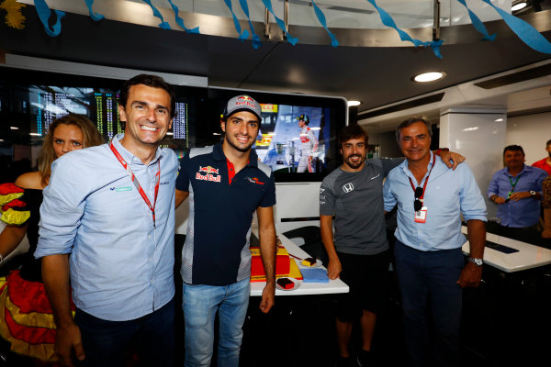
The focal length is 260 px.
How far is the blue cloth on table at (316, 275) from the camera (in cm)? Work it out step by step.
Edges: (301, 274), (327, 274)
Actual size ≈ 18.2 cm
Size in pixels = 327 − 301 = 26 px
Depth = focal length × actual size / size in pixels = 260 × 18.2 / 26 = 182.0 cm
